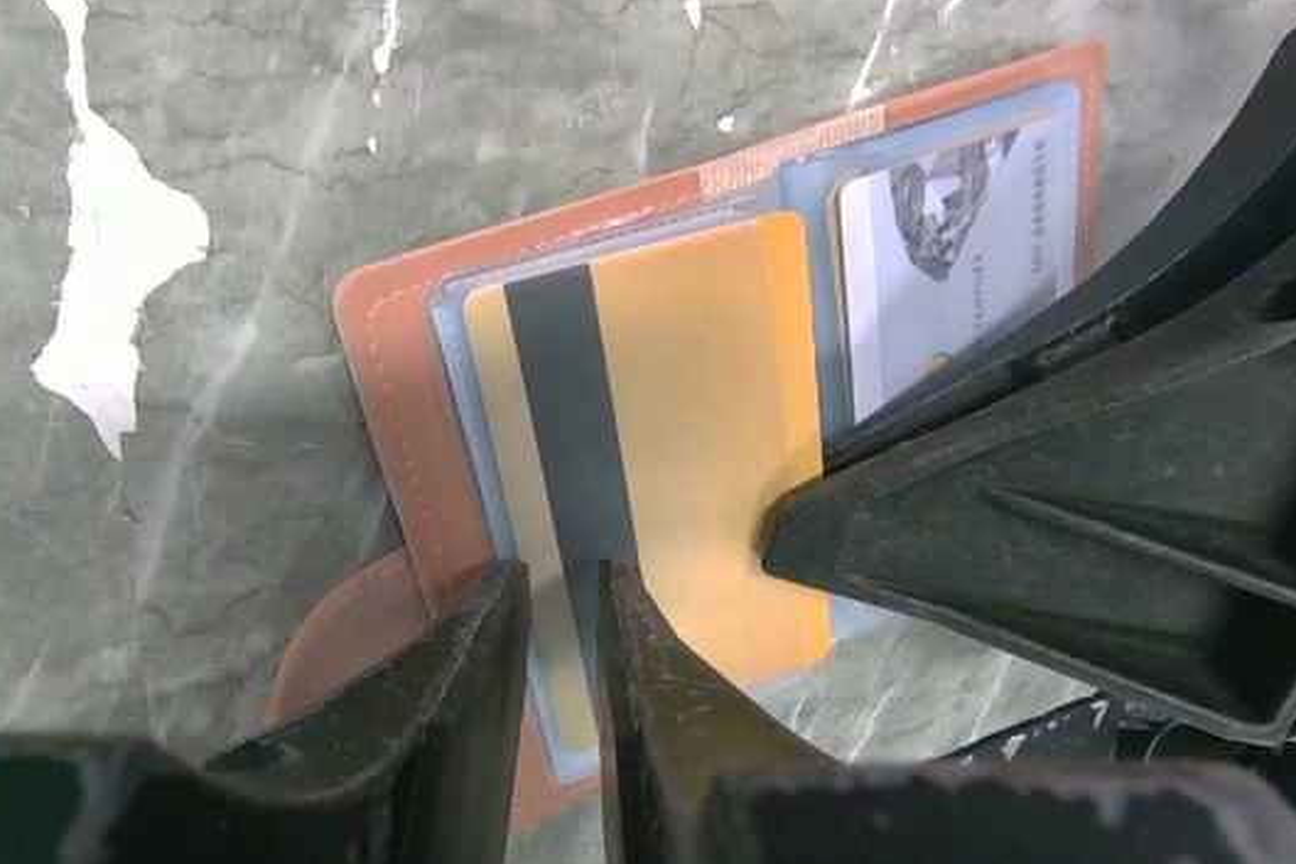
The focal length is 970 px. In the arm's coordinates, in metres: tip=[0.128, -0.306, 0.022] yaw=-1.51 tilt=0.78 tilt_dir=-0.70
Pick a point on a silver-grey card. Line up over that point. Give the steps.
Silver-grey card: pixel (956, 241)
Where the gripper would land: (574, 568)
Gap right in the picture ≈ 0.080 m
Gap up in the picture ≈ 0.048 m
Picture right, in the arm's axes = (cos(yaw), sin(yaw)) = (cos(-1.51), sin(-1.51)) = (0.061, -0.998)
Picture up, in the arm's axes = (-sin(yaw), cos(yaw)) = (0.998, 0.061)
Move = gap right * picture right + gap up * picture up = 0.080 * (0.061, -0.998) + 0.048 * (0.998, 0.061) = (0.053, -0.077) m
New position = tip + move = (0.128, -0.306) + (0.053, -0.077) = (0.181, -0.383) m
Distance to move = sqrt(0.053^2 + (-0.077)^2) = 0.093 m
Lined up already (within 0.02 m)? 0.093 >= 0.02, so no
